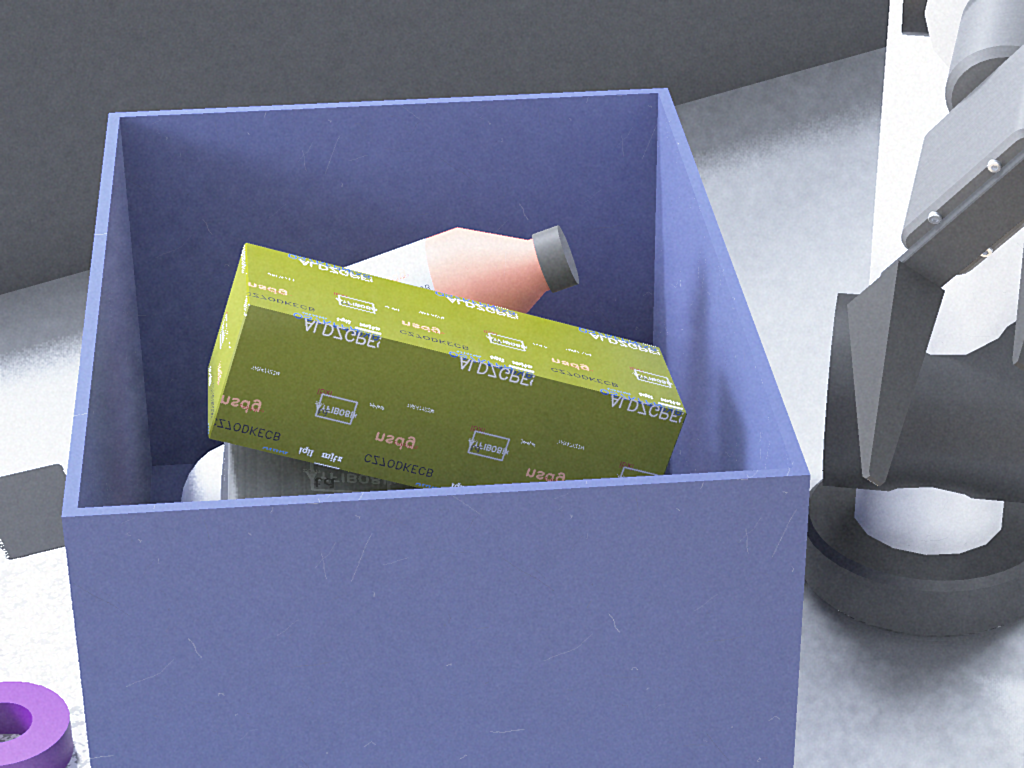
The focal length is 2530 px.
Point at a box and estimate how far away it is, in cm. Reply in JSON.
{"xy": [429, 383], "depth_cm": 110.6}
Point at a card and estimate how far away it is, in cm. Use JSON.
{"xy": [32, 511], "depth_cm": 141.1}
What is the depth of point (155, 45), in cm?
162.9
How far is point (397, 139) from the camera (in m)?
1.363
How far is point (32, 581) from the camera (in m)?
1.352
